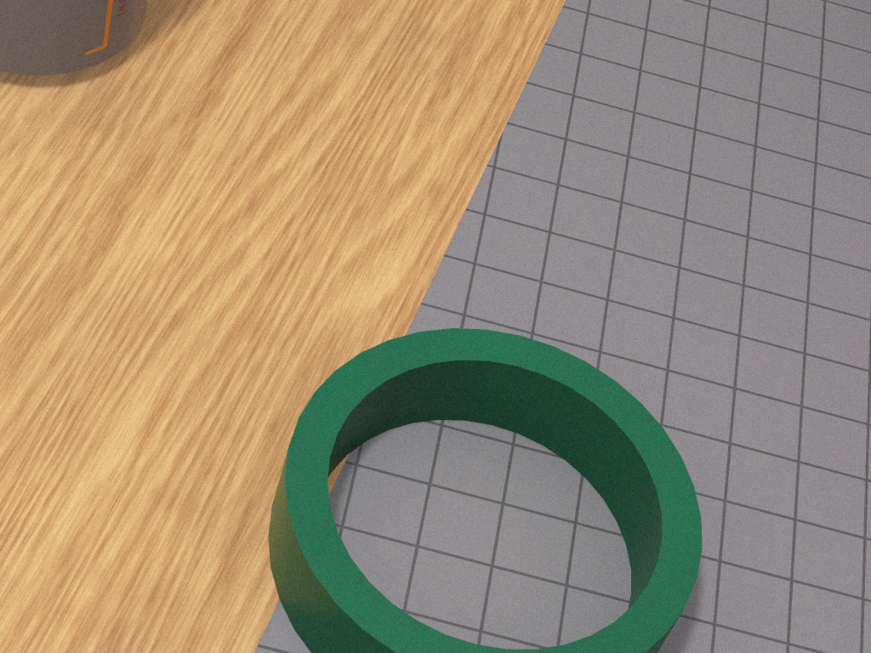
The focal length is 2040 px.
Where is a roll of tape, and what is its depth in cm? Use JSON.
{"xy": [507, 400], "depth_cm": 48.6}
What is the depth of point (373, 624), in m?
0.42
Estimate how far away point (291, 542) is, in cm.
43.7
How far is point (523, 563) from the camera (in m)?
0.47
